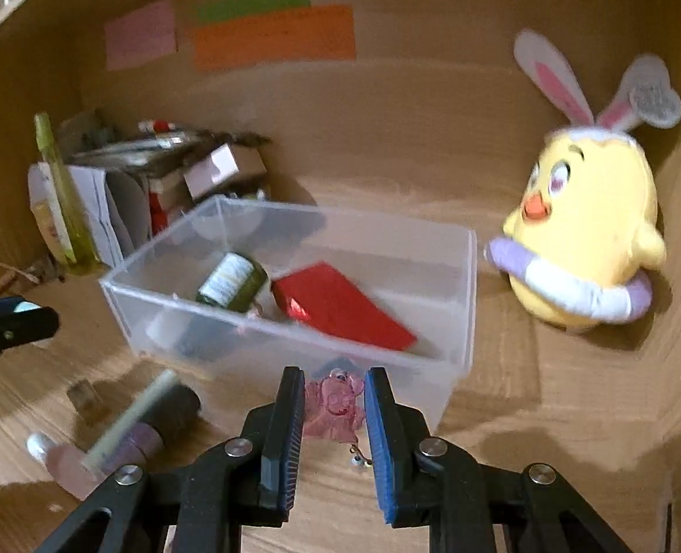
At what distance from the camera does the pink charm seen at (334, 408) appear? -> 115 millimetres
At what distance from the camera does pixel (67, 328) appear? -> 295 millimetres
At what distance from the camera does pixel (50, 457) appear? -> 159 millimetres
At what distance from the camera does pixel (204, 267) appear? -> 342 millimetres
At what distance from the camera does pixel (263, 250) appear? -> 364 millimetres
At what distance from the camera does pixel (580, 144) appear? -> 224 millimetres
